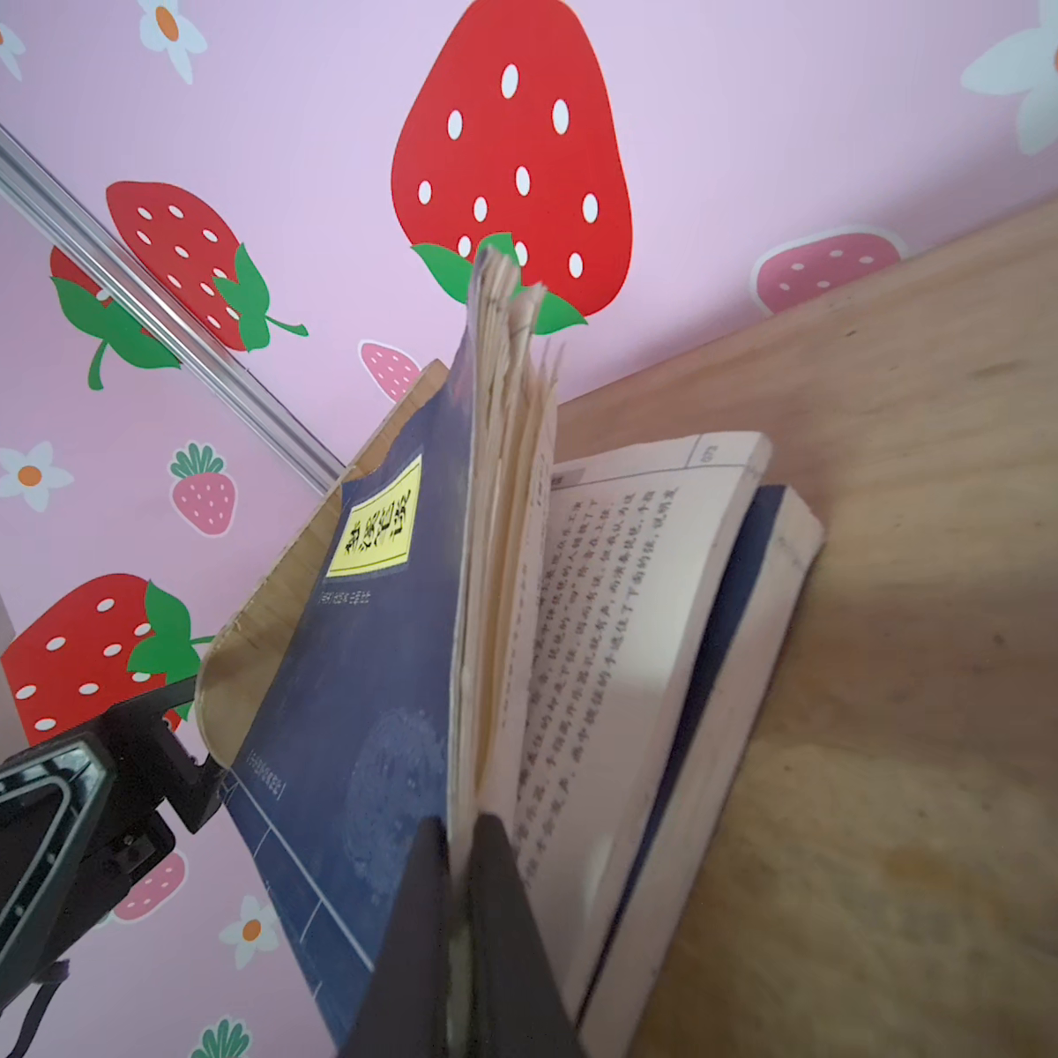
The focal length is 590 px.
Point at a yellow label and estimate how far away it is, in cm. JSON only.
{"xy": [376, 534], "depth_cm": 20.6}
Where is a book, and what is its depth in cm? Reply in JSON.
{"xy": [494, 641], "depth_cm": 10.1}
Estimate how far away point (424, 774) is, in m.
0.118
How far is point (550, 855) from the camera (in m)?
0.098
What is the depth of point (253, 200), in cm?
48.2
